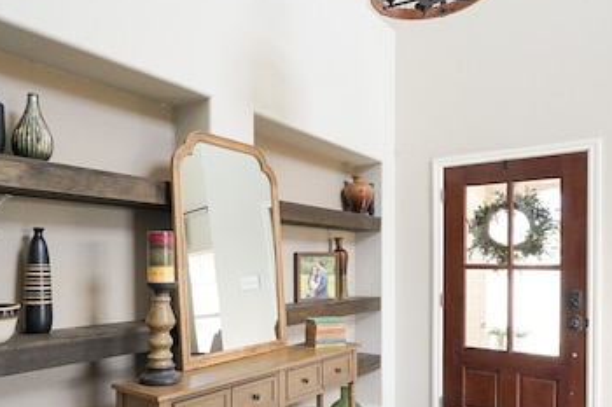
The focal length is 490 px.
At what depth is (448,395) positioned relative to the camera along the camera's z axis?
3772 mm

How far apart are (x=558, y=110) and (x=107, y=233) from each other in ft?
9.96

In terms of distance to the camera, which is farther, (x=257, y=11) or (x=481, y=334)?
(x=481, y=334)

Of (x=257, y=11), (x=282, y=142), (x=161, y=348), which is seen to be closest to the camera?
(x=161, y=348)

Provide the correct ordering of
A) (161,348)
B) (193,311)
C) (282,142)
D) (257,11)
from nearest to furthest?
1. (161,348)
2. (193,311)
3. (257,11)
4. (282,142)

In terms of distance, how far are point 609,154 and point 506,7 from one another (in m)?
1.26

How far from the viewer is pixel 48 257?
1767 millimetres

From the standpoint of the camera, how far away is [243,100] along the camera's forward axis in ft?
8.61

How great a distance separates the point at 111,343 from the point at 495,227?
9.44 ft

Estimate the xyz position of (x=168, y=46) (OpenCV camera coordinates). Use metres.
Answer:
(-0.61, -0.67, 2.19)

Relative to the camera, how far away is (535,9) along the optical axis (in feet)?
12.4

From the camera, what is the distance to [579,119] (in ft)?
11.7

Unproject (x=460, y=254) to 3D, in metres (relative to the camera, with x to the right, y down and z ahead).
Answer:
(1.12, 0.40, 3.83)

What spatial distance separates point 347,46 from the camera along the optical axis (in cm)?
365

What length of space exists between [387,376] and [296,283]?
4.03 ft

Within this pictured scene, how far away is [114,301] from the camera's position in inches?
82.2

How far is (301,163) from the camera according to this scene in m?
3.54

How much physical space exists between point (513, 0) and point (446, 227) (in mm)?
1627

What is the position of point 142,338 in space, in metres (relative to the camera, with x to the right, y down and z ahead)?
(-0.68, 0.56, 1.92)

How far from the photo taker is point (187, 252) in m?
2.15

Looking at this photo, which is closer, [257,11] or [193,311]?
[193,311]

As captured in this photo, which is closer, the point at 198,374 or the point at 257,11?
the point at 198,374

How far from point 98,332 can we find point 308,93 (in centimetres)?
198
